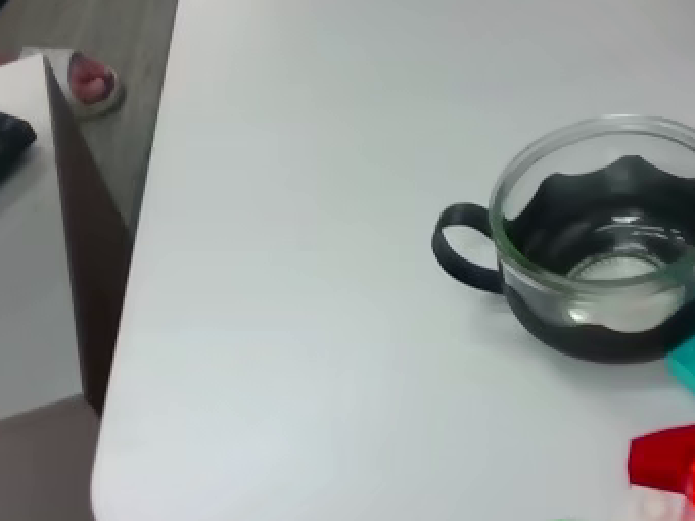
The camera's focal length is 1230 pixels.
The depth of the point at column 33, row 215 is 84.4cm.
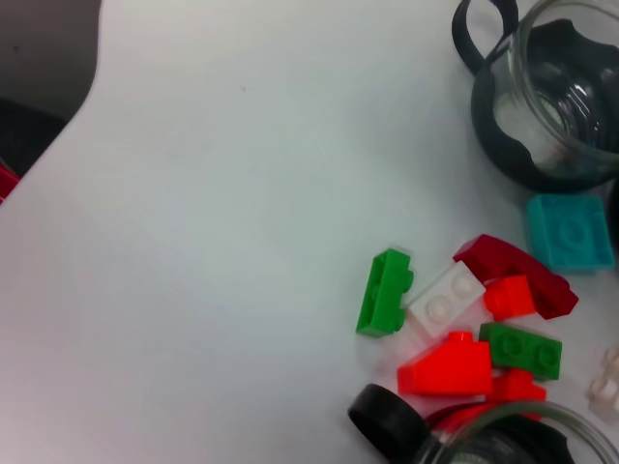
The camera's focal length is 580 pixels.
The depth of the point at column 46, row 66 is 75.1cm.
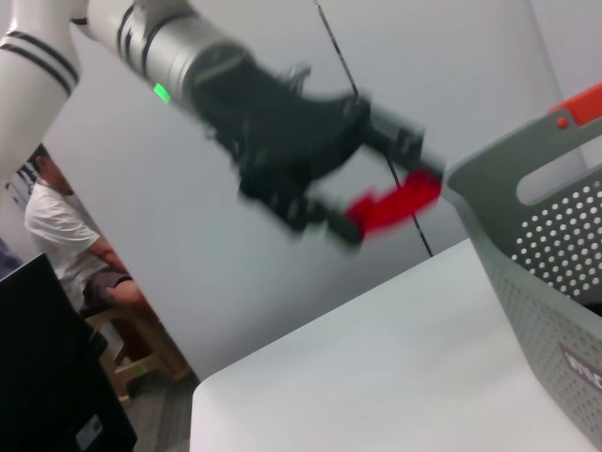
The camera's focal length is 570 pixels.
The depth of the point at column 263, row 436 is 59.7cm.
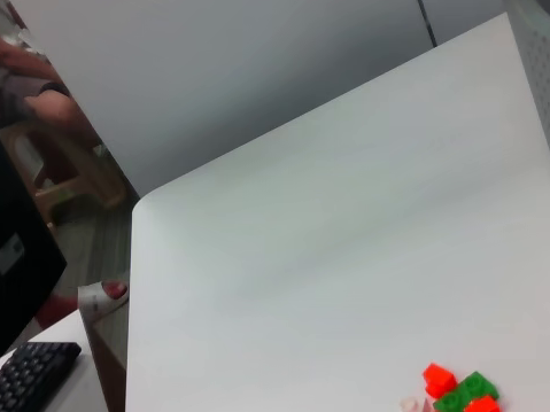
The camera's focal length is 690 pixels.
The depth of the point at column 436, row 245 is 49.9cm.
